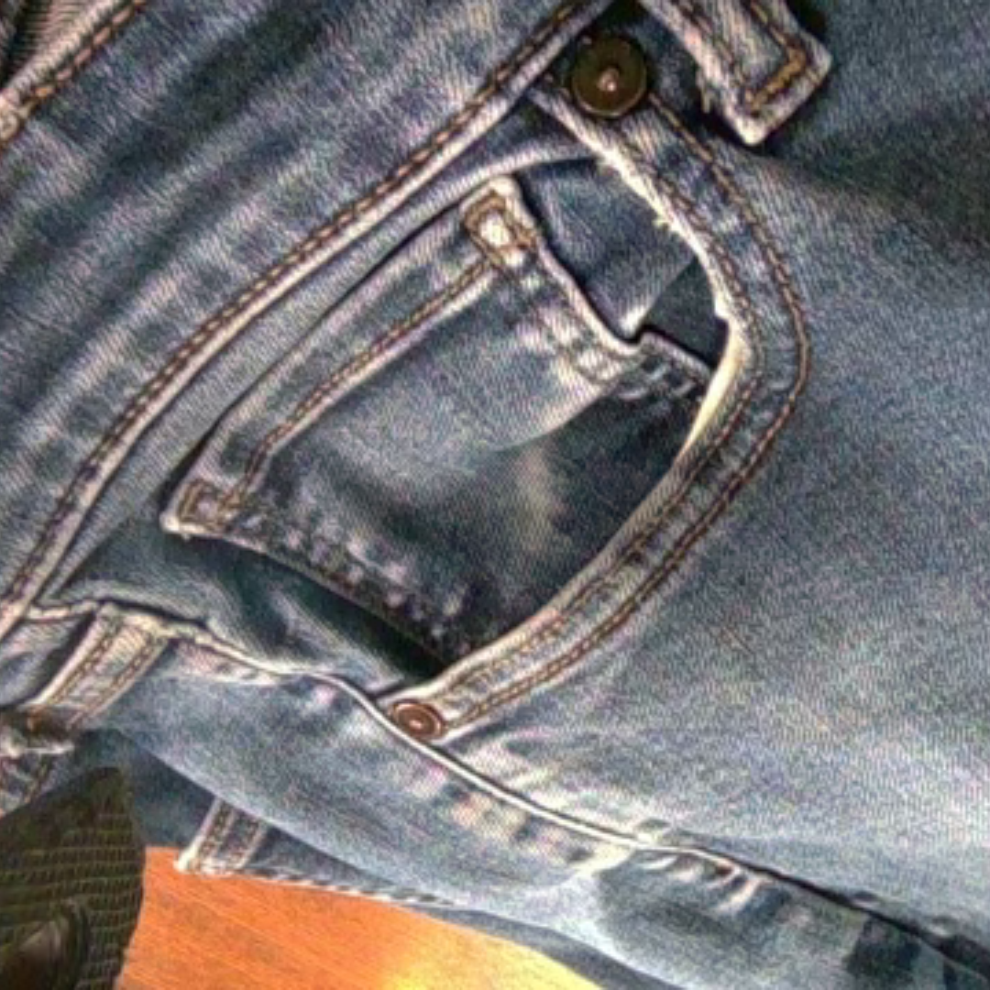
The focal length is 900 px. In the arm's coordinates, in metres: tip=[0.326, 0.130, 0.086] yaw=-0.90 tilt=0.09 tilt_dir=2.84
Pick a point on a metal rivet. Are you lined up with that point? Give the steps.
Metal rivet: at (609, 72)
Spot straight below the gripper: (612, 428)
Error right in the image ≈ -0.002 m
Error up in the image ≈ 0.065 m
Image right, in the arm's axes = (cos(yaw), sin(yaw)) = (cos(-0.90), sin(-0.90)) = (0.622, -0.783)
Image up, in the arm's axes = (-sin(yaw), cos(yaw)) = (0.783, 0.622)
Move = error right × image right + error up × image up = -0.002 × (0.622, -0.783) + 0.065 × (0.783, 0.622) = (0.050, 0.042) m
Target = tip + move = (0.326, 0.130) + (0.050, 0.042) = (0.376, 0.172) m
Length of the move = √(0.050² + 0.042²) = 0.065 m
Lined up (within 0.02 m)? 0.065 ≥ 0.02, so no
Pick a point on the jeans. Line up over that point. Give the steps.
Jeans: at (493, 471)
Spot straight below the gripper: (612, 428)
Error right in the image ≈ -0.025 m
Error up in the image ≈ -0.012 m
Image right, in the arm's axes = (cos(yaw), sin(yaw)) = (cos(-0.90), sin(-0.90)) = (0.622, -0.783)
Image up, in the arm's axes = (-sin(yaw), cos(yaw)) = (0.783, 0.622)
Move = error right × image right + error up × image up = -0.025 × (0.622, -0.783) + (-0.012) × (0.783, 0.622) = (-0.025, 0.012) m
Target = tip + move = (0.326, 0.130) + (-0.025, 0.012) = (0.301, 0.142) m
Length of the move = √((-0.025)² + 0.012²) = 0.028 m
Lined up to begin with (within 0.02 m)? 0.028 ≥ 0.02, so no
